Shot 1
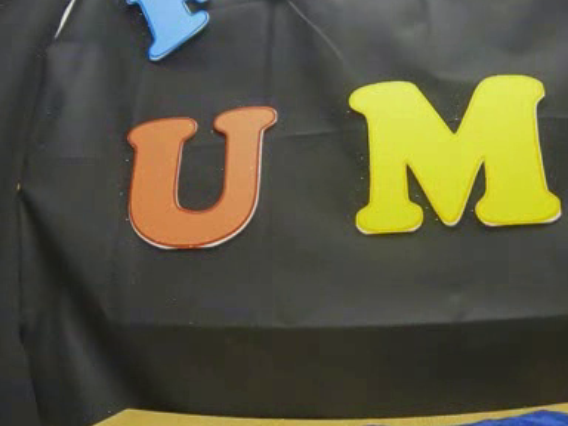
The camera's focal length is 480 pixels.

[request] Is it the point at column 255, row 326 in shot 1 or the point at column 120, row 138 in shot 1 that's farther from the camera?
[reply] The point at column 120, row 138 in shot 1
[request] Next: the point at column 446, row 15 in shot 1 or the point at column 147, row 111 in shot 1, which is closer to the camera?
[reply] The point at column 446, row 15 in shot 1
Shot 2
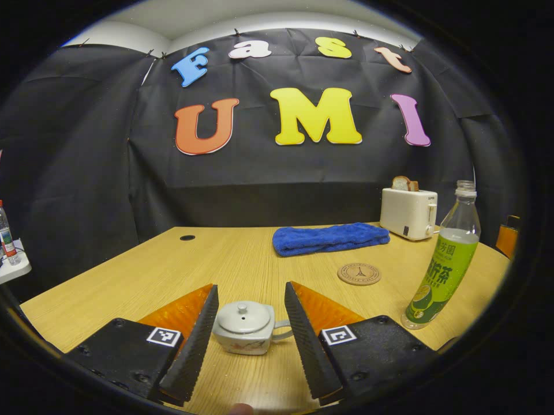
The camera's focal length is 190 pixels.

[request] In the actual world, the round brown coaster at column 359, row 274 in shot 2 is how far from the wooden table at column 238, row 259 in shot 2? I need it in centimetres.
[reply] 25.9cm
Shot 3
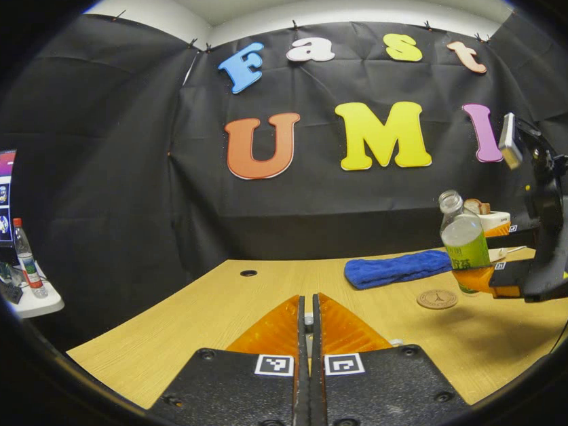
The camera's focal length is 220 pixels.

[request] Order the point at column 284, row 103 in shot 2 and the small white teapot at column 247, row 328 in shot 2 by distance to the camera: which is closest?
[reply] The small white teapot at column 247, row 328 in shot 2
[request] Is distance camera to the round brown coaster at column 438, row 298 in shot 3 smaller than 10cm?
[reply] No
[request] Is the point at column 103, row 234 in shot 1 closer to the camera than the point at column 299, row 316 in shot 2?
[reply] No
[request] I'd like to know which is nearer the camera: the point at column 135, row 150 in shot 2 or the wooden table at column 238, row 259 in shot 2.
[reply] The wooden table at column 238, row 259 in shot 2
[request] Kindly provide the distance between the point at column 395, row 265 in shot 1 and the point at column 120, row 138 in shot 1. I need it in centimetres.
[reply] 61.2cm
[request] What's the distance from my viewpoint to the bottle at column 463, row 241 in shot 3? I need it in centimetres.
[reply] 17.8cm
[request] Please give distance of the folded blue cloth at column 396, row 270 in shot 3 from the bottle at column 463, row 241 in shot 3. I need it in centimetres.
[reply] 29.5cm
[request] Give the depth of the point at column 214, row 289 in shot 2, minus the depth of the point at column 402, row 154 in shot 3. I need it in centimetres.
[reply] -50.5cm
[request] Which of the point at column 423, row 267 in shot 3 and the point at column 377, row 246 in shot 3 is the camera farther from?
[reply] The point at column 377, row 246 in shot 3
